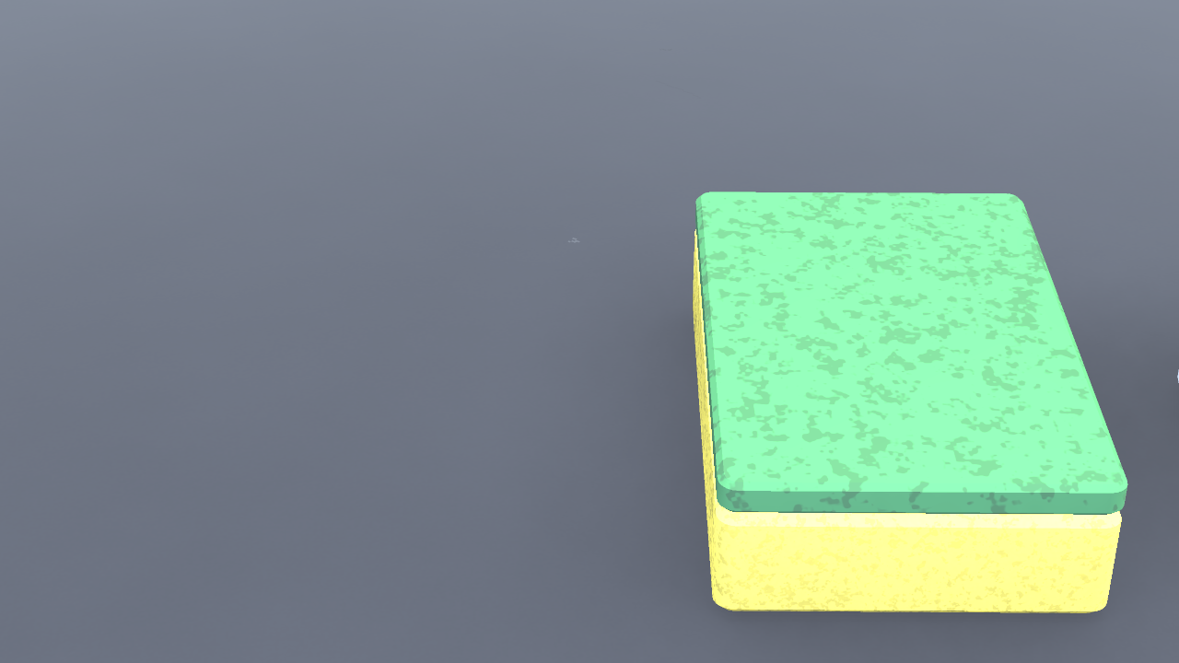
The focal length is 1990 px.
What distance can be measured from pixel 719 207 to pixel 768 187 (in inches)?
2.68

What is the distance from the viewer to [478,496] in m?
0.357

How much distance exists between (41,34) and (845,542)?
306mm

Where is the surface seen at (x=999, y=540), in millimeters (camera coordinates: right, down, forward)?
(66, 34, 320)

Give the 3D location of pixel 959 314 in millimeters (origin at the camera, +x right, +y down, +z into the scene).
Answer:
(67, -3, 359)

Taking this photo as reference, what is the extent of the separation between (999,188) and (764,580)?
0.167 m

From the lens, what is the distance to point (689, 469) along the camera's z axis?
14.35 inches

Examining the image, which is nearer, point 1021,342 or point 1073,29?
point 1021,342

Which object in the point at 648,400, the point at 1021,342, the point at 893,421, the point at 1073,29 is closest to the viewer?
the point at 893,421

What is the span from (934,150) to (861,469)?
174mm

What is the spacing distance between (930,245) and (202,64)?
8.70 inches

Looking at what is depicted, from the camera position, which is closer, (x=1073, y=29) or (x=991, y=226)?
(x=991, y=226)

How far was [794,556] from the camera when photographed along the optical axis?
32.2cm

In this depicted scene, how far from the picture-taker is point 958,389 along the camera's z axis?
0.338 meters

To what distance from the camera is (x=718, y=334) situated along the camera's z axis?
0.353 meters

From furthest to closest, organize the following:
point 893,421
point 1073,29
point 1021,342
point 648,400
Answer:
point 1073,29 > point 648,400 > point 1021,342 > point 893,421

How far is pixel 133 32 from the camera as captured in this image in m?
0.534

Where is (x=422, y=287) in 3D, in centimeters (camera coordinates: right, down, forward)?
(-3.5, -0.9, 42.0)

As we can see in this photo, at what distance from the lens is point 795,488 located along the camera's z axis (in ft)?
1.033

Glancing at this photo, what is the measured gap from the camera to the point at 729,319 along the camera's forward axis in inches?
14.05

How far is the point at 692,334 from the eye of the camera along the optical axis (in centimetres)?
40.4

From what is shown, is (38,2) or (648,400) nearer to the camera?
(648,400)

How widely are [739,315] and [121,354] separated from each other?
0.127 m
